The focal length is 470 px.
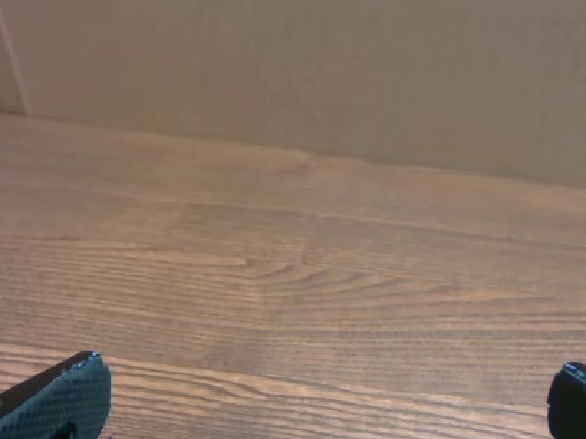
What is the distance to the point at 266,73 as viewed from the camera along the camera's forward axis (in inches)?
22.27

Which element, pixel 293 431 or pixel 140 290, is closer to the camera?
pixel 293 431

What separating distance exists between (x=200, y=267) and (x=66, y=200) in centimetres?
17.4

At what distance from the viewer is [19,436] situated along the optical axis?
0.073 metres

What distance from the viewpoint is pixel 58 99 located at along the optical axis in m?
0.624

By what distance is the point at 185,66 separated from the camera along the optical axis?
22.66 inches

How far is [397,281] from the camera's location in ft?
1.283

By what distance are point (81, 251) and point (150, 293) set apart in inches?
3.26

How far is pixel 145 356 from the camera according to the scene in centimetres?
31.0

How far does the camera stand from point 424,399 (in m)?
0.289

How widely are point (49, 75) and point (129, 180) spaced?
21.2 centimetres

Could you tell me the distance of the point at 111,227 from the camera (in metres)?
0.434

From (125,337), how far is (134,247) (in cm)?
10.6

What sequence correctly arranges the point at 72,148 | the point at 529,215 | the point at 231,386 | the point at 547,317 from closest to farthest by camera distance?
the point at 231,386 → the point at 547,317 → the point at 529,215 → the point at 72,148

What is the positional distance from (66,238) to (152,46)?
0.890 feet

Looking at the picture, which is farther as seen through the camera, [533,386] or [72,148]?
[72,148]

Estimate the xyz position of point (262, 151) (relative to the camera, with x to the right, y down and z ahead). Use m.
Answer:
(-0.038, -0.087, 0.604)

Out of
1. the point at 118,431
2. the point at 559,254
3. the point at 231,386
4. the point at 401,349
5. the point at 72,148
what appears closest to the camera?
the point at 118,431

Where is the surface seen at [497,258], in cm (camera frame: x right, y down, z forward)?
(19.5, 3.8, 42.7)

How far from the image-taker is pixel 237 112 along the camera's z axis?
1.965ft

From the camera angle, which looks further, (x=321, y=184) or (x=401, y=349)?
(x=321, y=184)

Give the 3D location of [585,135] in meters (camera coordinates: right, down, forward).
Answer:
(0.367, -0.105, 0.551)

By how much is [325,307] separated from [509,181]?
0.356m
